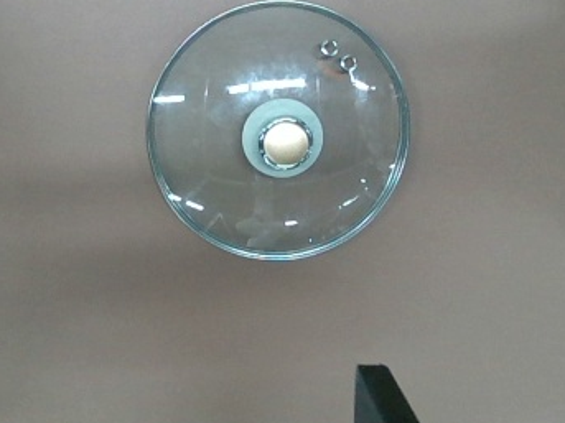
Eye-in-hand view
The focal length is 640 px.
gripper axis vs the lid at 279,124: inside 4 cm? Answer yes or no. No.
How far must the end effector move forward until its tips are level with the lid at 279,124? Still 37.7 cm.
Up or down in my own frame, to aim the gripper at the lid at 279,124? The gripper should go up.
